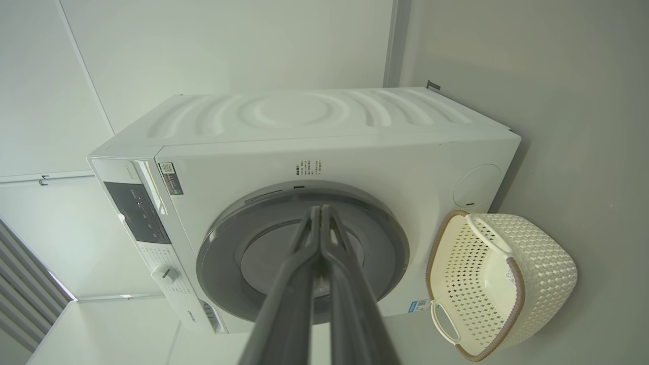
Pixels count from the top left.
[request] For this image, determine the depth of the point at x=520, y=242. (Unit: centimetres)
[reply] It's 42.8 centimetres away.
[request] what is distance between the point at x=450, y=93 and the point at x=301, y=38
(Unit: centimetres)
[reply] approx 55.7 centimetres
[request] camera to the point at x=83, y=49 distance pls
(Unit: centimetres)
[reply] Somewhere near 82.1 centimetres.
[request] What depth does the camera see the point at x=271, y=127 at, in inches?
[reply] I'd estimate 19.2 inches.
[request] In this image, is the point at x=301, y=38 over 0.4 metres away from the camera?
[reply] yes
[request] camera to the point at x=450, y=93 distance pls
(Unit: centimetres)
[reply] Somewhere near 74.0 centimetres.
